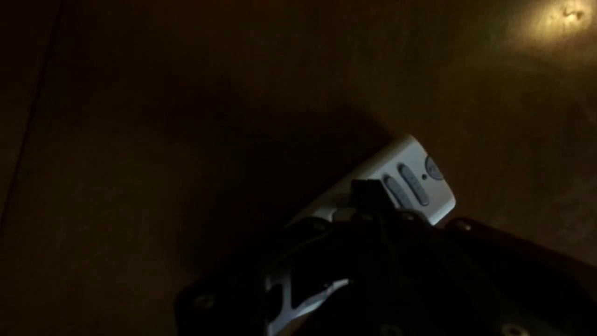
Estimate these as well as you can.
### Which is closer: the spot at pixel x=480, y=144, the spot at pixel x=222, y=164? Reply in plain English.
The spot at pixel x=222, y=164 sits closer.

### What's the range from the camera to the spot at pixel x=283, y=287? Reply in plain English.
About 4.2 inches.

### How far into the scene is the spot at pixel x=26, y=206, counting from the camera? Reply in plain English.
6.9 inches from the camera.

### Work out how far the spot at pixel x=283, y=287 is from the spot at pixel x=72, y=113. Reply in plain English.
I get 6.1 inches.

